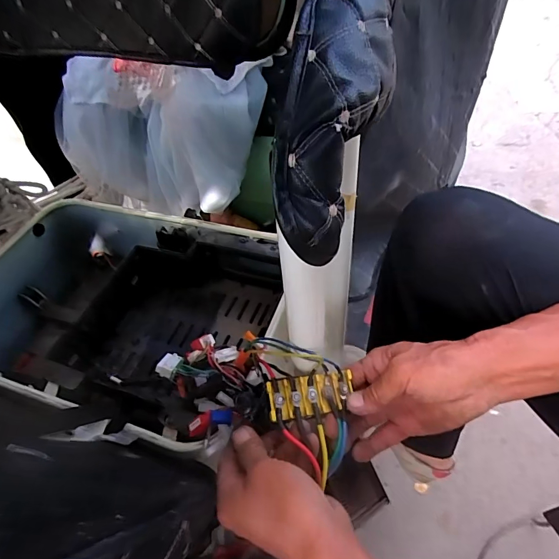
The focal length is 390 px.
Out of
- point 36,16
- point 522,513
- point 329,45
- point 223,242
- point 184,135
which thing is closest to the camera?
point 329,45

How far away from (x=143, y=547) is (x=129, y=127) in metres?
0.69

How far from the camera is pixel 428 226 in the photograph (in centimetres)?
37.6

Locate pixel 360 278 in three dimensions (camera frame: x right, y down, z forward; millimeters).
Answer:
(177, -2, 848)

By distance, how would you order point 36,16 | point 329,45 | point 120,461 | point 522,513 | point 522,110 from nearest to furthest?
point 329,45 → point 120,461 → point 36,16 → point 522,513 → point 522,110

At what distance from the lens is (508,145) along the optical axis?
57.81 inches

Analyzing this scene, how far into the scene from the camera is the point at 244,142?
0.69 meters

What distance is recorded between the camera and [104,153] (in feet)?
2.40

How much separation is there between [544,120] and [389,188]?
1.33 meters

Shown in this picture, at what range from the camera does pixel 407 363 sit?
0.33 metres

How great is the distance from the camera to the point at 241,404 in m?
0.38

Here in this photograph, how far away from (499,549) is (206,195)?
2.813 ft

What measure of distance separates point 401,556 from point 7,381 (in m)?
0.74

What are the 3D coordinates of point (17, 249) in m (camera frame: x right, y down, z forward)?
(-0.427, -0.049, 0.636)

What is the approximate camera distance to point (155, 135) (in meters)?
0.66

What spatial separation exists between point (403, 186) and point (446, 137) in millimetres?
105

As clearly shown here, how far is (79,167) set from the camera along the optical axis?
28.84 inches

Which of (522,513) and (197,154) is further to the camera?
(522,513)

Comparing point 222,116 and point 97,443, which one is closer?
point 97,443

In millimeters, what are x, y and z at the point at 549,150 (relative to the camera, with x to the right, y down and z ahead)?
(995, -475, 1434)

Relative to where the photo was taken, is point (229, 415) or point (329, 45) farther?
point (229, 415)

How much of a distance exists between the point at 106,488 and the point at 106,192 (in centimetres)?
64.9

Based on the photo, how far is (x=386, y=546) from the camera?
754 mm
